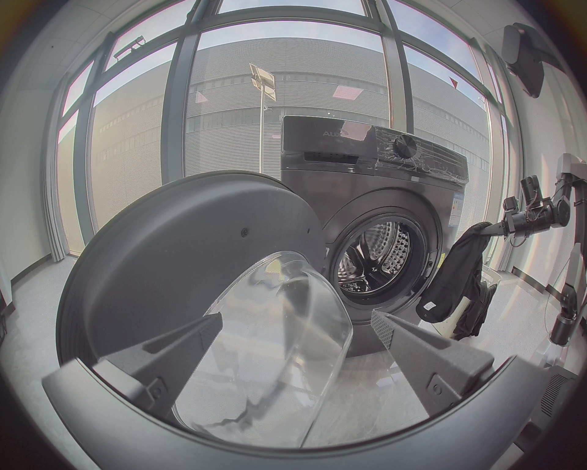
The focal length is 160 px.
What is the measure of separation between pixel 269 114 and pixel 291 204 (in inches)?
37.98

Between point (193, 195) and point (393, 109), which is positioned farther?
point (393, 109)

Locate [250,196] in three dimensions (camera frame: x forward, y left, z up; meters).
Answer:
(0.124, 0.035, 0.031)

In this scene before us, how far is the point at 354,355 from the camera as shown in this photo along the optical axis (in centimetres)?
55.4

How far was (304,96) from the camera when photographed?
2.586 ft

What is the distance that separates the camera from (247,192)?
0.395ft

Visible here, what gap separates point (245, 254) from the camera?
133mm

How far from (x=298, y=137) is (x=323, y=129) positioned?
5.9 centimetres

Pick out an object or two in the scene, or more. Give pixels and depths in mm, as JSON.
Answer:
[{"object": "open round door", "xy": [184, 269], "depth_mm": 89}]

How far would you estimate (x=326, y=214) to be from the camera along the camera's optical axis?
36.5cm

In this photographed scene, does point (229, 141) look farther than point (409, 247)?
Yes

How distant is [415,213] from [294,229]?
1.269 feet

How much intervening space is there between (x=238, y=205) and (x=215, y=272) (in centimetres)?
5.4

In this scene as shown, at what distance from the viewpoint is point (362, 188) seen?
1.131ft

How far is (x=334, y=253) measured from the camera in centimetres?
40.4

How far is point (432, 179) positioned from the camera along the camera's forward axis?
33.1cm

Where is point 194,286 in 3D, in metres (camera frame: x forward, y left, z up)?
(0.096, 0.068, -0.036)

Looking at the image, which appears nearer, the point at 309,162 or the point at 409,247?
the point at 309,162
